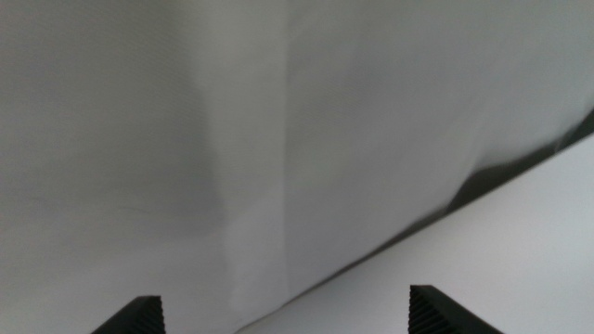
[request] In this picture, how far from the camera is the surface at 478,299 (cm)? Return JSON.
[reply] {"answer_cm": 38.4}
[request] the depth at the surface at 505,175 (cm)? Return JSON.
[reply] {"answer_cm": 45.3}
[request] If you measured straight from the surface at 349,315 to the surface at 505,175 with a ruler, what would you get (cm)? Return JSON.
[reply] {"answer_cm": 22.6}
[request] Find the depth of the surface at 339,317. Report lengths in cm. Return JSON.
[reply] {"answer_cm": 39.0}
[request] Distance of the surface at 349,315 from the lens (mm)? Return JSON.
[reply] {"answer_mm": 390}
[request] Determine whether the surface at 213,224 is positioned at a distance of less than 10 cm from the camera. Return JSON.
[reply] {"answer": false}
